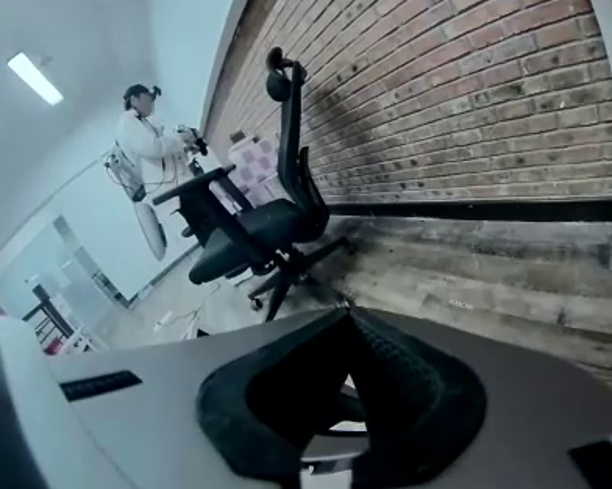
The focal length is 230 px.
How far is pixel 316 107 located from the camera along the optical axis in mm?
1119

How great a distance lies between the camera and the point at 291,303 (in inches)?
48.92

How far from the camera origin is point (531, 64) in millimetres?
312

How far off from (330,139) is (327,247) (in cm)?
61.2

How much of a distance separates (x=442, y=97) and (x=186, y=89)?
8.913 feet

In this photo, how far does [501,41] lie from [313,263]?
1206 millimetres

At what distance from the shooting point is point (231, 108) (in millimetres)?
1983

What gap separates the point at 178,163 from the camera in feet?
5.002

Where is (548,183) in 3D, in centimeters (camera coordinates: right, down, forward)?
(77.9, -15.6, 49.3)

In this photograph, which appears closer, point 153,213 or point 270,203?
point 270,203

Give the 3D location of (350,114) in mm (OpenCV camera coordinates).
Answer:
(198, -610, 976)

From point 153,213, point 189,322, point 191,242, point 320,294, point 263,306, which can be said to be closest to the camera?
point 320,294

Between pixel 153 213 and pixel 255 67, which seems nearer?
pixel 255 67

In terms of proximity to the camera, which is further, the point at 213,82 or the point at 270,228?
the point at 213,82

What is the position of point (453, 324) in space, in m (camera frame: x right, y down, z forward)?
(0.433, 0.263, 0.629)

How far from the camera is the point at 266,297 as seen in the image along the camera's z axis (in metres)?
1.448

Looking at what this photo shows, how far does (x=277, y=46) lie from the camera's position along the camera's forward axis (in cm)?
97.6

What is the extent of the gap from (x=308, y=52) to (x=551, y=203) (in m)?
1.216

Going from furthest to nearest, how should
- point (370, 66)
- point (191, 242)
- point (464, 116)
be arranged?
point (191, 242)
point (370, 66)
point (464, 116)

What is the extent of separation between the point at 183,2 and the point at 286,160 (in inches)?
63.16

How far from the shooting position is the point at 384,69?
0.669m

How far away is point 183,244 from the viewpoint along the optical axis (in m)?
3.918

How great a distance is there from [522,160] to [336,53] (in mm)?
844
